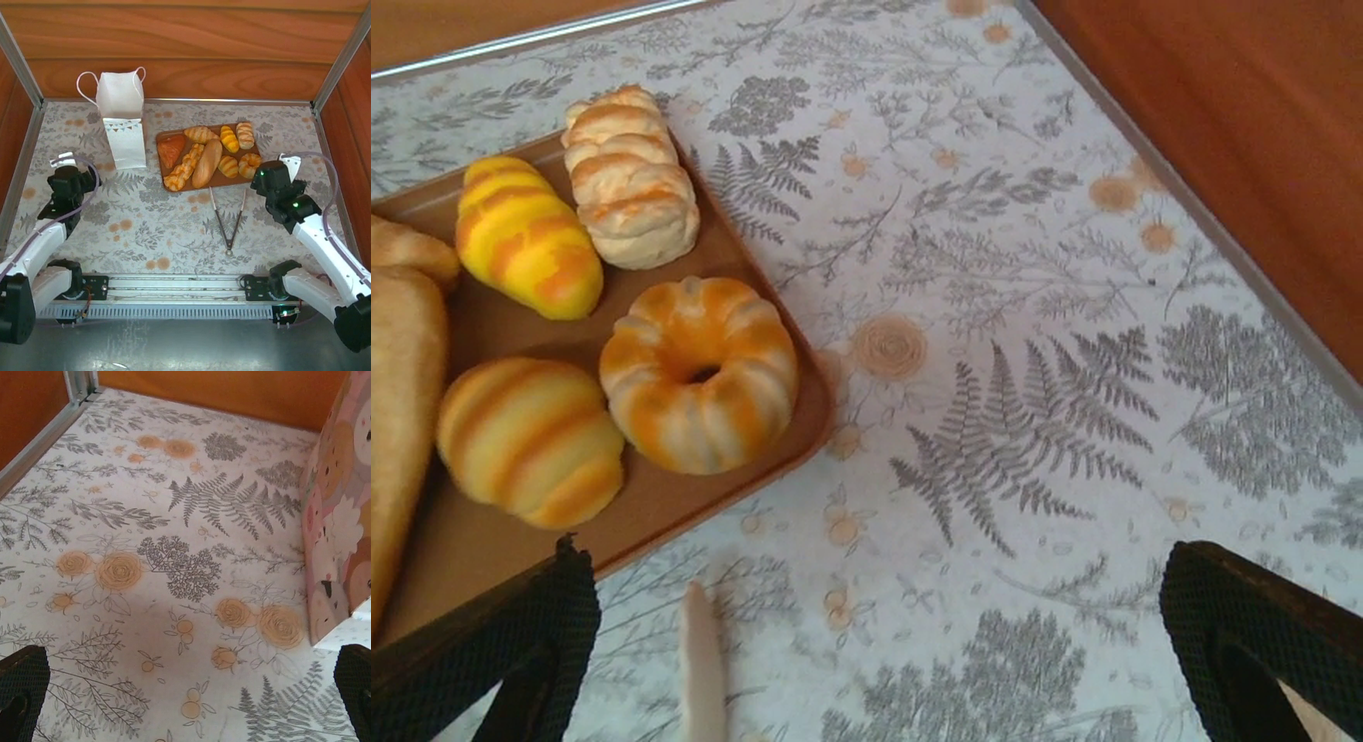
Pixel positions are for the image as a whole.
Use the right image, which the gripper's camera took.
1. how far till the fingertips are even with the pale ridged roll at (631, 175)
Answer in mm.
Around 255 millimeters
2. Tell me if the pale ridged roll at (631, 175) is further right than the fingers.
No
